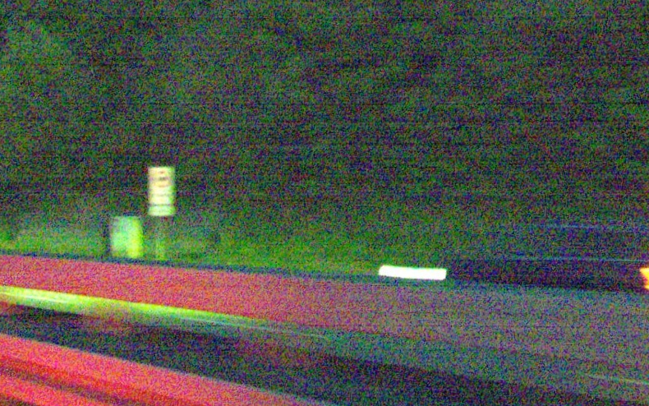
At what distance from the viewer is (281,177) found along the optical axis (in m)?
28.1

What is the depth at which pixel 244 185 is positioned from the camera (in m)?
29.4

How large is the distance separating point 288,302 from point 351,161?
37.9ft

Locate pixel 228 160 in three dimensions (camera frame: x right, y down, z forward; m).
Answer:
(-3.40, -1.49, 29.37)

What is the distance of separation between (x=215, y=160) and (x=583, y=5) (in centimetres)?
1572

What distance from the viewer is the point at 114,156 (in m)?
35.6

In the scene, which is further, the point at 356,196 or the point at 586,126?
the point at 356,196

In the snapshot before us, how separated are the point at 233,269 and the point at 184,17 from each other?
14.5 metres

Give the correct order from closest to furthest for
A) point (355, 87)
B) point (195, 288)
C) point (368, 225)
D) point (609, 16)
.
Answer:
1. point (195, 288)
2. point (609, 16)
3. point (368, 225)
4. point (355, 87)

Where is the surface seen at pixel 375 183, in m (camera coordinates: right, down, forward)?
(1.55, -0.58, 25.00)

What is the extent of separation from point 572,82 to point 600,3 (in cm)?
312

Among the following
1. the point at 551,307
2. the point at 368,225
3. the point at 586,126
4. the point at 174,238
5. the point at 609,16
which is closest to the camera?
the point at 551,307

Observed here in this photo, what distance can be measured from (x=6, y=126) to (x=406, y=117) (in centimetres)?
2255

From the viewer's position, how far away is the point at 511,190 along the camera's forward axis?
2283 centimetres

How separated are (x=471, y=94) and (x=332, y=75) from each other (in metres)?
5.82

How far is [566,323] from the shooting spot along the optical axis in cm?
952

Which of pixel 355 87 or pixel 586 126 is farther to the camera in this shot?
pixel 355 87

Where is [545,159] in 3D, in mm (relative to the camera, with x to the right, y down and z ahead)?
(5892, -1136, 21656)

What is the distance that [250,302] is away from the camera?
1436 cm

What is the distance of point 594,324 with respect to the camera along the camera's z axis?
9.11 meters

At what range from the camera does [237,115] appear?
28.0m

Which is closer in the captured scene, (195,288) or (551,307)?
(551,307)

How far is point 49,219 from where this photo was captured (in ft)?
114
